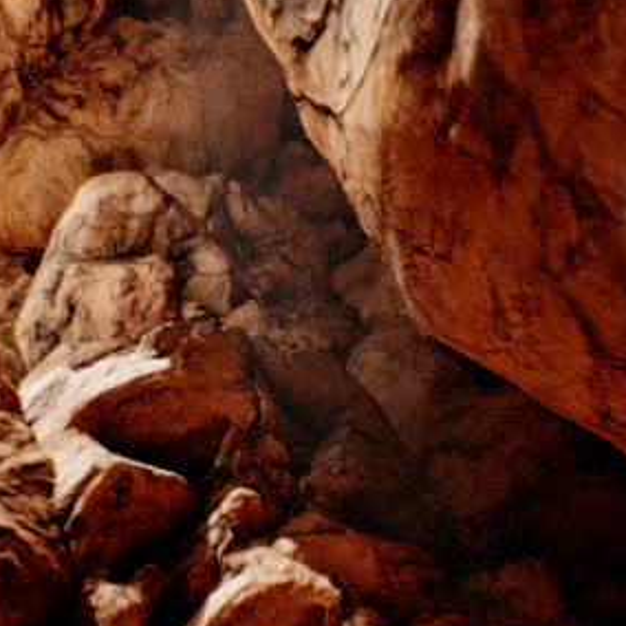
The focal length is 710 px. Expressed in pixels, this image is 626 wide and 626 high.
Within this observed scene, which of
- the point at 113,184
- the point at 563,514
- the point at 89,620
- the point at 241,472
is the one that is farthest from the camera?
the point at 113,184

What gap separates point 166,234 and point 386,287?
34.5 feet

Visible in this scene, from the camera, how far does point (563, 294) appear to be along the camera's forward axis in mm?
8914

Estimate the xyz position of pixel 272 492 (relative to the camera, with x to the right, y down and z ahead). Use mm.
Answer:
(-1132, 4849, 18469)

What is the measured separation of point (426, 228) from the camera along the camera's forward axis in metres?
10.5

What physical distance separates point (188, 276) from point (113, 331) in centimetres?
460

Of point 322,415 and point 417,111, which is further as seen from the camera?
point 322,415

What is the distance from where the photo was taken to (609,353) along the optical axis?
900 cm

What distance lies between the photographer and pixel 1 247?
123 ft

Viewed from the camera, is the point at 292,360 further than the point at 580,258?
Yes

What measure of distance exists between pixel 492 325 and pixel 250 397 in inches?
413

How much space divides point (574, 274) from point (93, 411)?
13.9 m

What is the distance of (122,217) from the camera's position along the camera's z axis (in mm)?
31185

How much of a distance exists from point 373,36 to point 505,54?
287 cm

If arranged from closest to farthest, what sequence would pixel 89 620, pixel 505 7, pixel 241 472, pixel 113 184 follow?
pixel 505 7 < pixel 89 620 < pixel 241 472 < pixel 113 184

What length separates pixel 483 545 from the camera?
2126 cm

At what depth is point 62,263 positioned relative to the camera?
30106 millimetres

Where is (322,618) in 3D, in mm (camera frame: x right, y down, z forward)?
(201, 7192, 16050)

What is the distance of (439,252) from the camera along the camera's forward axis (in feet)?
34.6

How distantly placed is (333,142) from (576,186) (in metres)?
7.75

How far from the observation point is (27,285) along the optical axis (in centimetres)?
3624

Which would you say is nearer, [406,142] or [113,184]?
[406,142]

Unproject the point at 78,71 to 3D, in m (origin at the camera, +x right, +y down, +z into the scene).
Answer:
(-12.27, -12.35, 36.80)
